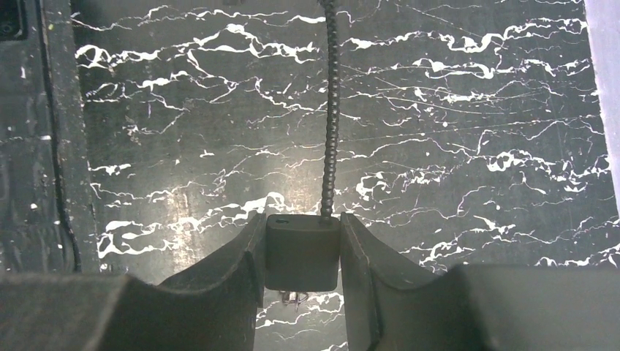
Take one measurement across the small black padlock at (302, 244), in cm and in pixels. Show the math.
Actual size ≈ 3.3 cm
Opposite edges: (301, 291), (303, 215)
Size in the image = √((303 − 301)² + (291 − 215)²) = 76 px
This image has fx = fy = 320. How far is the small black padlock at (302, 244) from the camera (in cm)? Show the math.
Depth = focal length × actual size / size in the image = 320 × 3.3 / 76 = 13.9 cm
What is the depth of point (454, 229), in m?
0.42
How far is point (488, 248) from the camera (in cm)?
42.8
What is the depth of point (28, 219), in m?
0.35
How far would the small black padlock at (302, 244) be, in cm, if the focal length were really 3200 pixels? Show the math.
Depth = focal length × actual size / size in the image = 3200 × 3.3 / 76 = 138.9 cm
